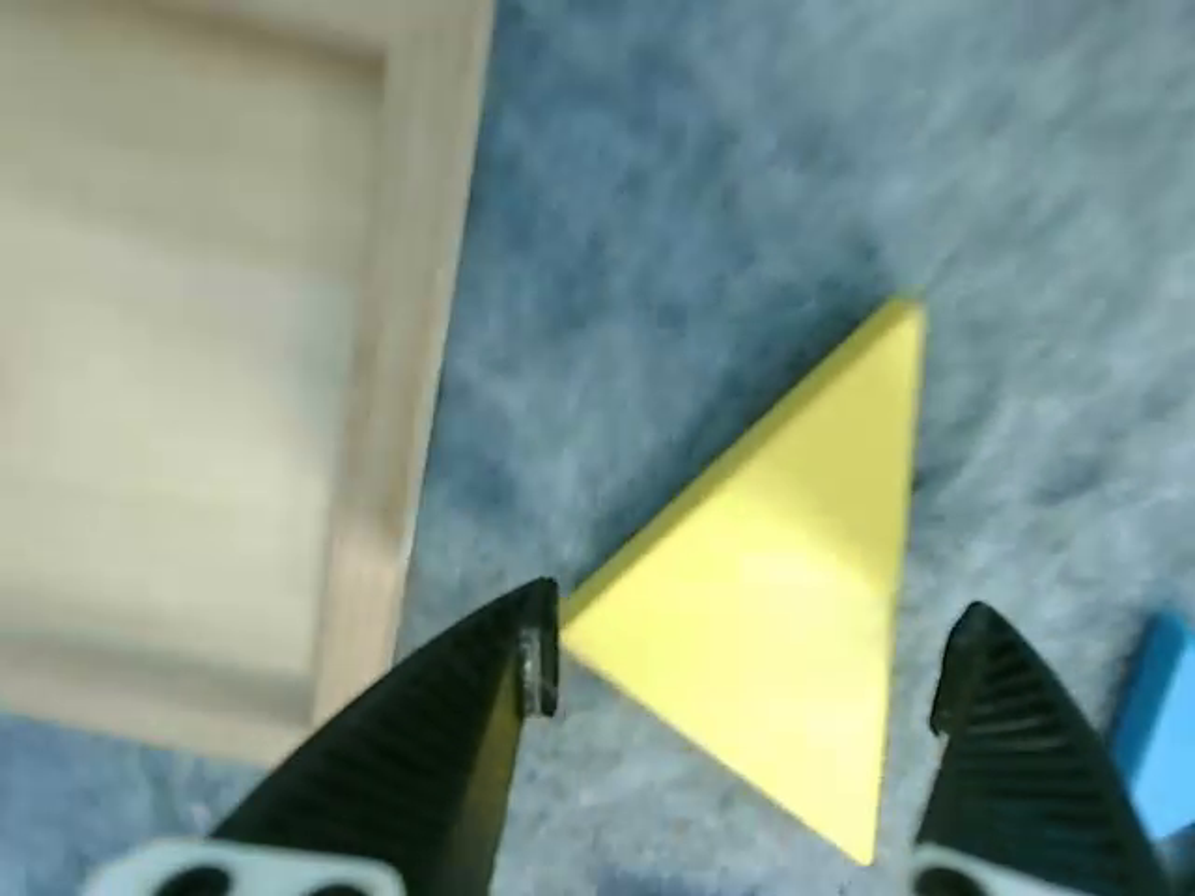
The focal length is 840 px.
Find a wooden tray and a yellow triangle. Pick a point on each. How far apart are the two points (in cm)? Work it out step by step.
Wooden tray: at (234, 176), depth ≈ 10.5 cm
Yellow triangle: at (740, 616), depth ≈ 12.1 cm
Difference across the image ≈ 8.7 cm
Depth difference = 12.1 - 10.5 = 1.6 cm
Straight-line distance = √(difference across the image² + depth difference²) = √(8.7² + 1.6²) = 8.8 cm
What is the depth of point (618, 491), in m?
0.123
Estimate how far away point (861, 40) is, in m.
0.098
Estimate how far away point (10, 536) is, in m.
0.127
